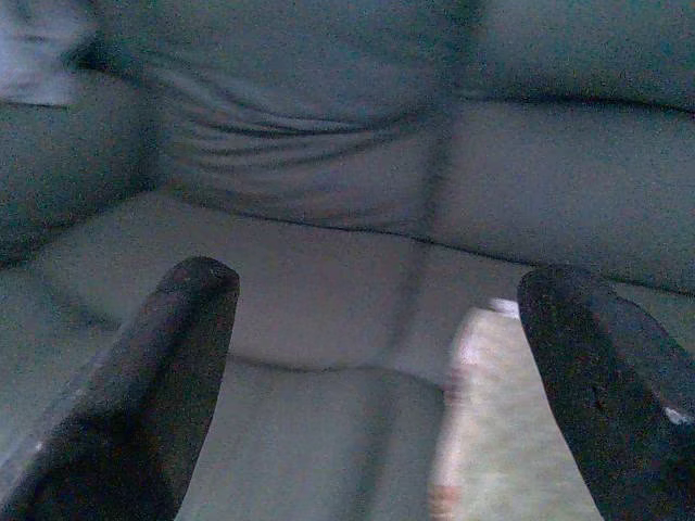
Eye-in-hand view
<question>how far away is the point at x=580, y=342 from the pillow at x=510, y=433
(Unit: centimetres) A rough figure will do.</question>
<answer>38 cm</answer>
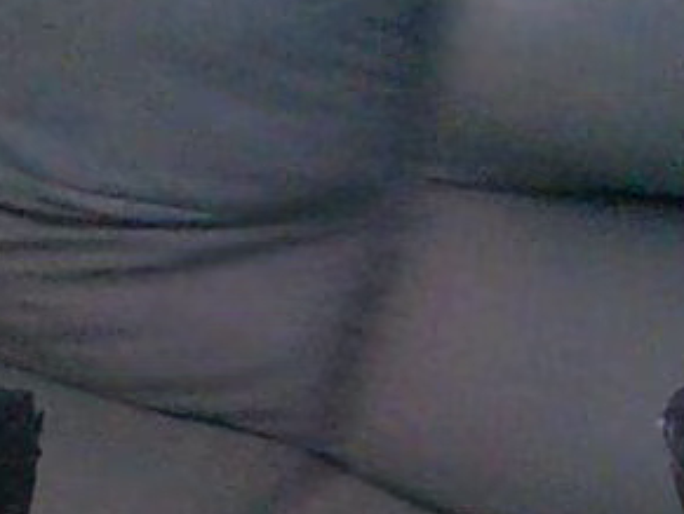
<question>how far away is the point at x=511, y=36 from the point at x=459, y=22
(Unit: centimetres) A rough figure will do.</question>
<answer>5 cm</answer>
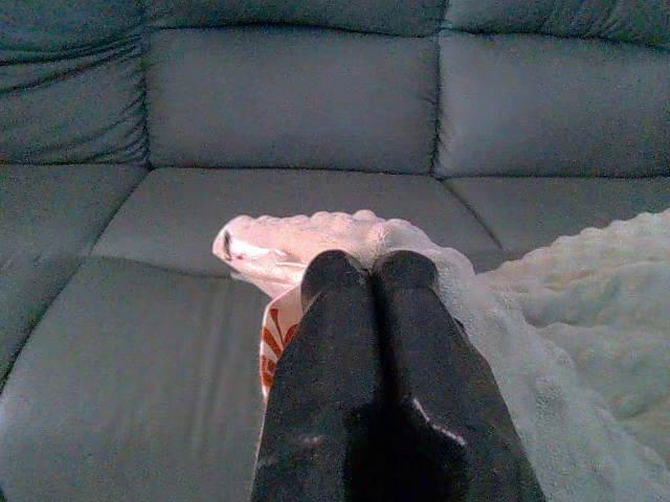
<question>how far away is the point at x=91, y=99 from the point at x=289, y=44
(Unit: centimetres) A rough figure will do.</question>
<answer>37 cm</answer>
